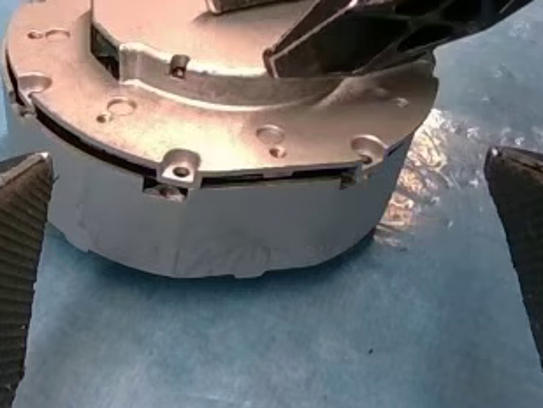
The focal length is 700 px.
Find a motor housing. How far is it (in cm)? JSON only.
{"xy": [199, 213], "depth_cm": 12.3}
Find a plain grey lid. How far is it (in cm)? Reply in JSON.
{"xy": [129, 60], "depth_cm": 13.3}
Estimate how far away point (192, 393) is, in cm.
12.1
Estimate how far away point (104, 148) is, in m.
0.121
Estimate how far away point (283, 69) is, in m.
0.128
